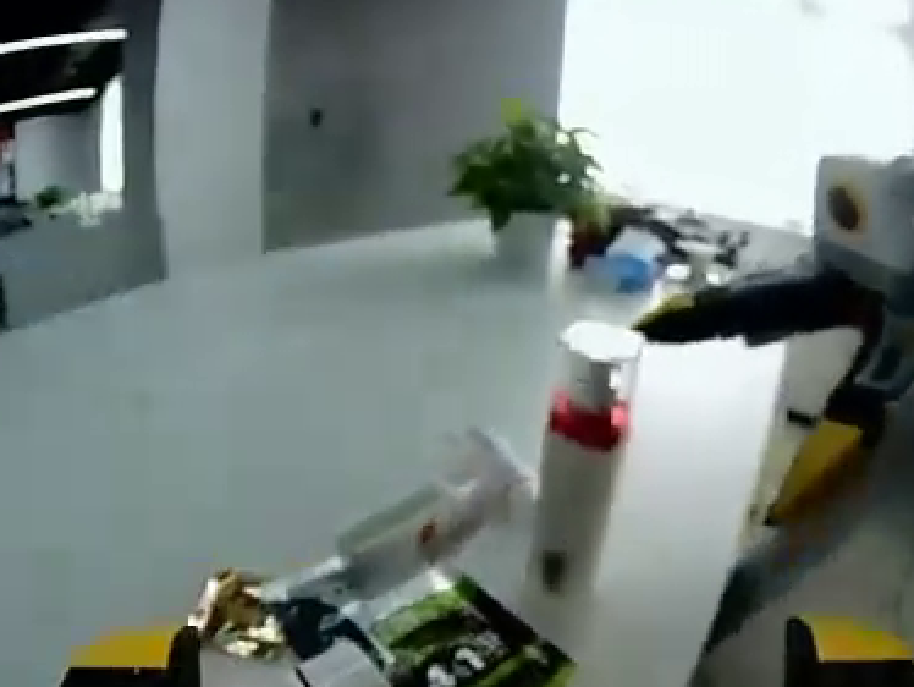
Query: If the items were numbered upward starting from the bottom of the picture, which of the bottle near (587,414) or the potted plant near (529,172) gets the larger number?
Result: The potted plant
Query: If a loop walks image rows from top to bottom, which of the potted plant or the bottle near (587,414) does it hit first?
Result: The potted plant
